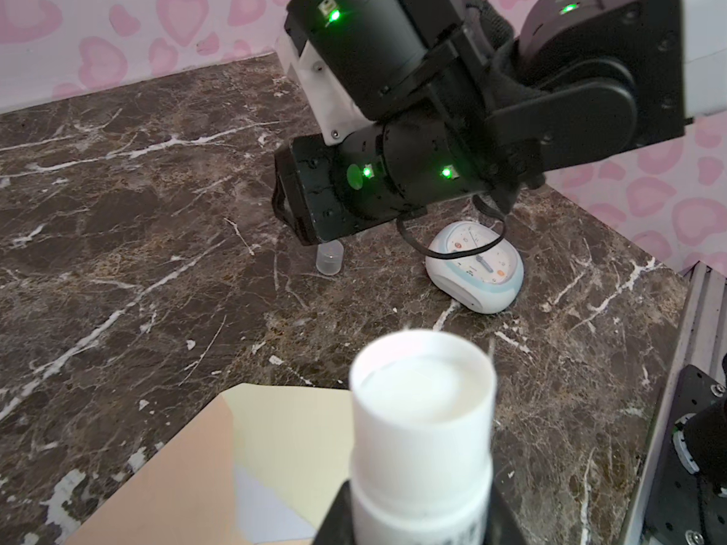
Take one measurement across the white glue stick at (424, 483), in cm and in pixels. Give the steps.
True span ≈ 2.3 cm
Endpoints: (350, 483), (491, 483)
Apparent span = 491 − 350 = 141 px
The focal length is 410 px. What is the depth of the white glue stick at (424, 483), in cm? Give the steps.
Depth = focal length × true span / apparent span = 410 × 2.3 / 141 = 6.7 cm
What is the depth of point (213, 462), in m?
0.286
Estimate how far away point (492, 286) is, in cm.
41.9
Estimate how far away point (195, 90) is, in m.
0.550
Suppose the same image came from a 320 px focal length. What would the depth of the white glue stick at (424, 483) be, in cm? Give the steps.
Depth = focal length × true span / apparent span = 320 × 2.3 / 141 = 5.2 cm
